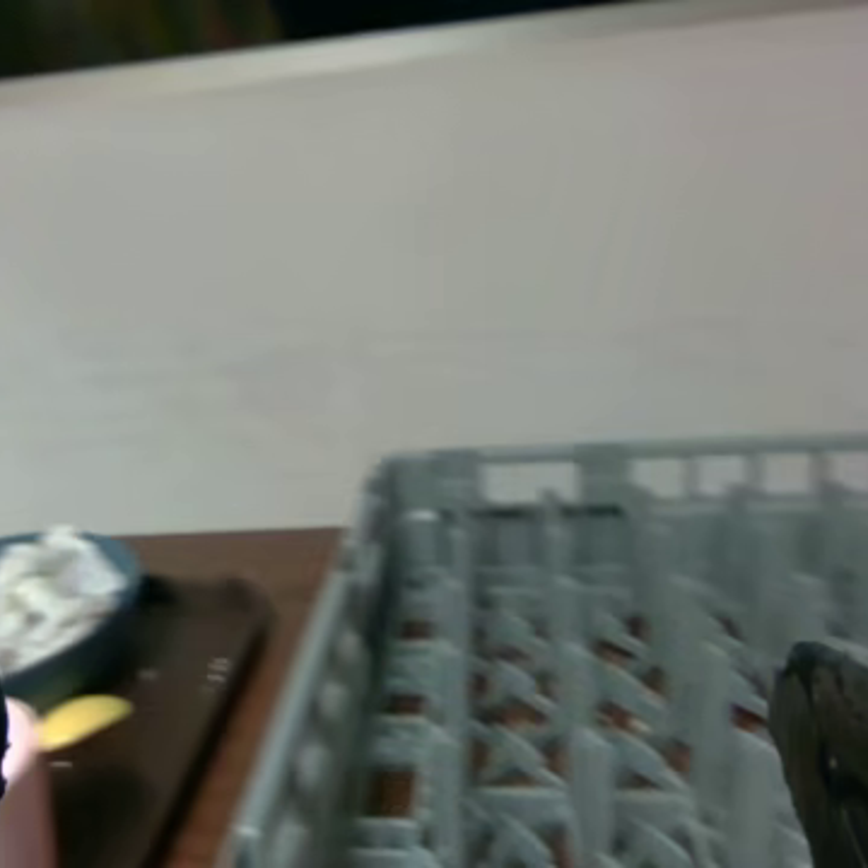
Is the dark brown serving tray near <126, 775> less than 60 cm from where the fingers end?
yep
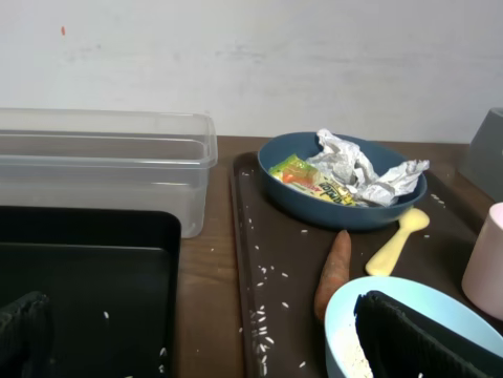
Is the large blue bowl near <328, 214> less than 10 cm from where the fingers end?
nope
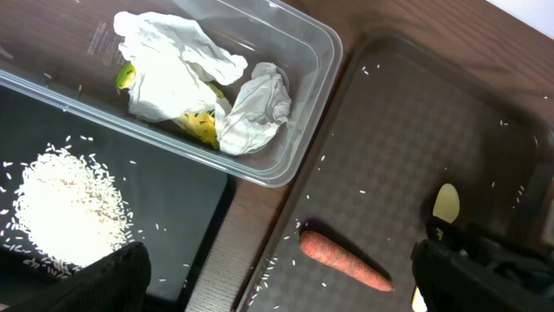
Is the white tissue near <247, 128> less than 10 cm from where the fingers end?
nope
